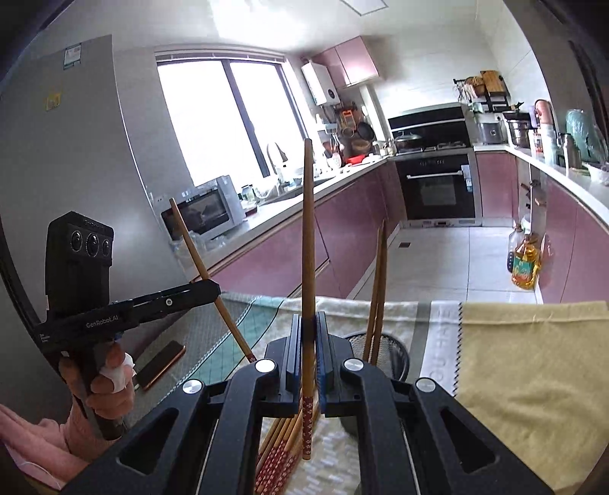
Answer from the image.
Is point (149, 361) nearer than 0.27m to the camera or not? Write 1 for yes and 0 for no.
0
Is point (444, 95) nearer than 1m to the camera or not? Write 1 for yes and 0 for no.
0
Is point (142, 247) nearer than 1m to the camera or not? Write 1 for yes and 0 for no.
1
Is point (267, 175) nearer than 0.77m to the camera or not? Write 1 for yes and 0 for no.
0
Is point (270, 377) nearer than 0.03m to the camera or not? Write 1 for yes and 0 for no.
0
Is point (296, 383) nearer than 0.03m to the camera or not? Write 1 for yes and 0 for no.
0
